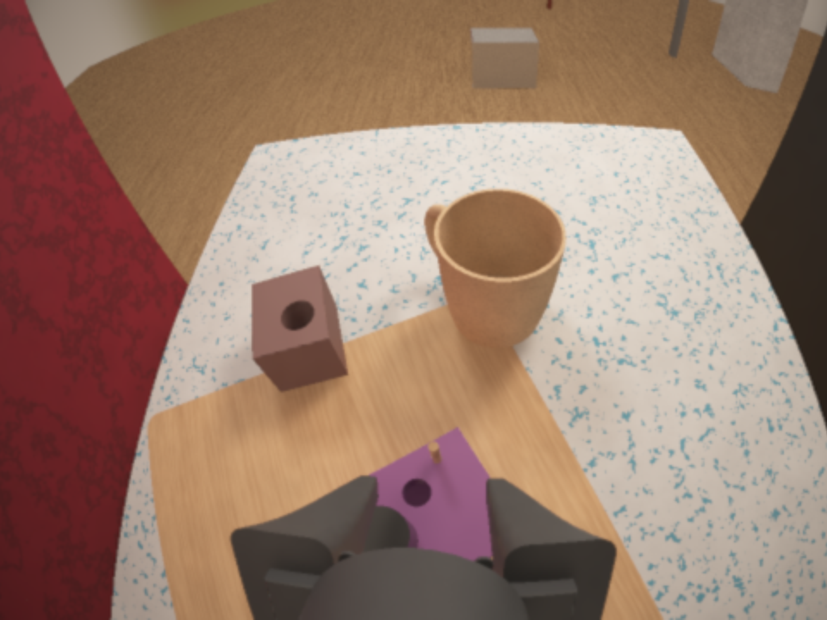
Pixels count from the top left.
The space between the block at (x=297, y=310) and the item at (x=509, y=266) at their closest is 7.9 cm.
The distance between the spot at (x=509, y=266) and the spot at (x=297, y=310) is 16.5 cm.
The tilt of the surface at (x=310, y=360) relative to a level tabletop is 90 deg.
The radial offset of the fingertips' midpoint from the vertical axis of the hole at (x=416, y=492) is 2.0 cm.
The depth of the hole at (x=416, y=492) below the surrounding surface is 1.6 cm.
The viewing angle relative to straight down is 36 deg.
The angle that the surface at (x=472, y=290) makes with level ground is 89 deg.
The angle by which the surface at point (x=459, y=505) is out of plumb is 90 deg.
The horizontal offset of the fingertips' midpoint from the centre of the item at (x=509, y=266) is 15.9 cm.
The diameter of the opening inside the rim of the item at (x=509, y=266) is 7.7 cm.
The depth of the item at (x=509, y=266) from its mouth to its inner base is 8.2 cm.
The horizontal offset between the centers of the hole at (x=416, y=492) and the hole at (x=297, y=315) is 13.3 cm.
